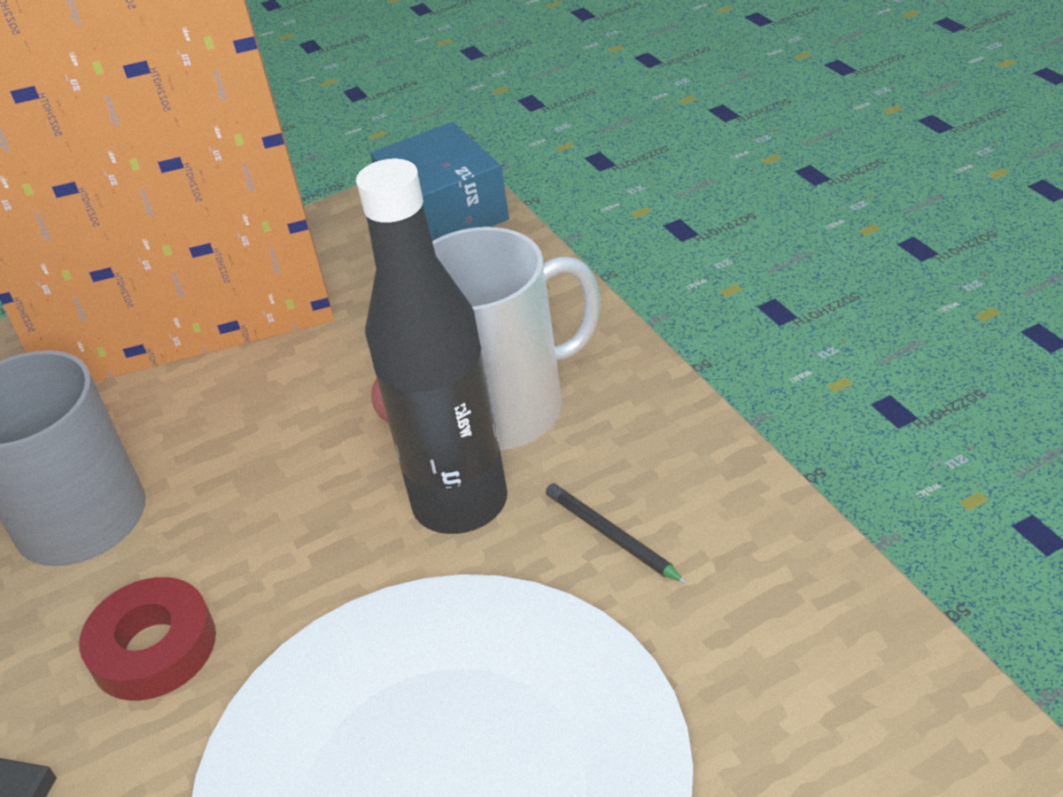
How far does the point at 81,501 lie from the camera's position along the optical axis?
2.442 feet

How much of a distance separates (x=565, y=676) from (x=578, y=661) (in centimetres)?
1.0

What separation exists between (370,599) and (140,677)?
12.8cm

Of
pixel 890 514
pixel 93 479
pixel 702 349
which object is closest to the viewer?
pixel 93 479

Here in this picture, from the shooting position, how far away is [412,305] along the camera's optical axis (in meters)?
0.647

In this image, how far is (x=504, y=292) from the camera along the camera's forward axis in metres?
0.812

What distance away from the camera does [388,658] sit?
67.8 centimetres

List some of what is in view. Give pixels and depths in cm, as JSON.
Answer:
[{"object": "bottle", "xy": [428, 362], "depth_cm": 66.1}, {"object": "box", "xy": [453, 179], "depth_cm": 94.7}]

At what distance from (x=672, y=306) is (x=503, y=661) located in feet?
4.621

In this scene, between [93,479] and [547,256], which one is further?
[547,256]

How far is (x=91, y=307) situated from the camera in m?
0.859

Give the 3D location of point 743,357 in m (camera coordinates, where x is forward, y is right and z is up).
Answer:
(1.919, 0.323, 0.063)

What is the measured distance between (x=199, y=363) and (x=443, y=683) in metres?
0.348

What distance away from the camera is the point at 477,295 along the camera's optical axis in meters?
0.815

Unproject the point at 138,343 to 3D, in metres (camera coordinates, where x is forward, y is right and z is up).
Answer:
(0.887, -0.276, 0.039)

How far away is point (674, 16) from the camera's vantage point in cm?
277.7

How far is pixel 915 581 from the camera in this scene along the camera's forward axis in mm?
1572

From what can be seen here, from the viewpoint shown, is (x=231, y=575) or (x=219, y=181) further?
(x=219, y=181)
